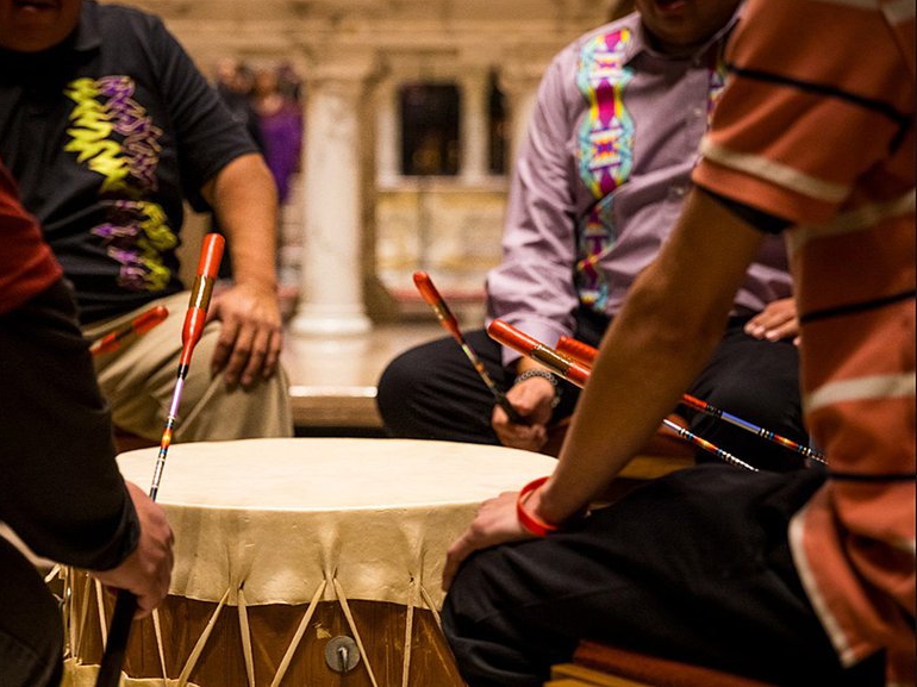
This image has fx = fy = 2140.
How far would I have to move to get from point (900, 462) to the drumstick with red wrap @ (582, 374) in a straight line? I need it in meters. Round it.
Approximately 0.65 m
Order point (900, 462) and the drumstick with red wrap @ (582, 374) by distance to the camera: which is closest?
Point (900, 462)
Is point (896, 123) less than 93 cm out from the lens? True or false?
False
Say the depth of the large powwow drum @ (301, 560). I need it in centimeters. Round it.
Approximately 250 cm
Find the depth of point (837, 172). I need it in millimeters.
Approximately 2026 mm
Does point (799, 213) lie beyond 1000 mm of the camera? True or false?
True
